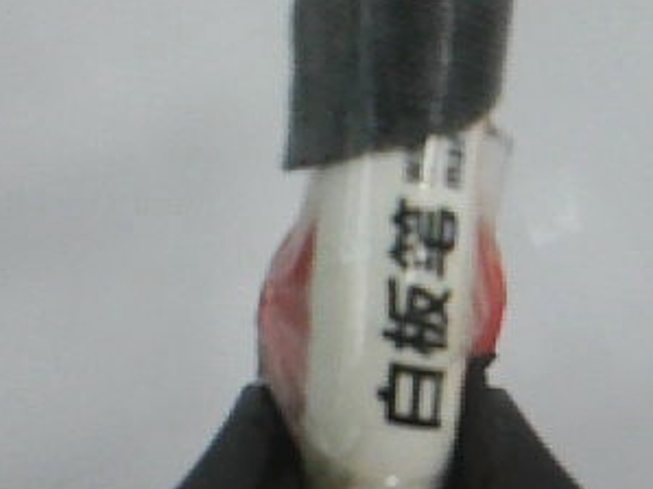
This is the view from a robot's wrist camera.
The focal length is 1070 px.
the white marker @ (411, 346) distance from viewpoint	10 centimetres
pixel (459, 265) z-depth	10 centimetres
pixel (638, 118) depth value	28 centimetres
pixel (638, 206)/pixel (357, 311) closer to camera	pixel (357, 311)
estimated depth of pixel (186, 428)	27 centimetres
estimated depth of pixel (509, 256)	29 centimetres
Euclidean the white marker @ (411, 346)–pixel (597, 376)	23 centimetres
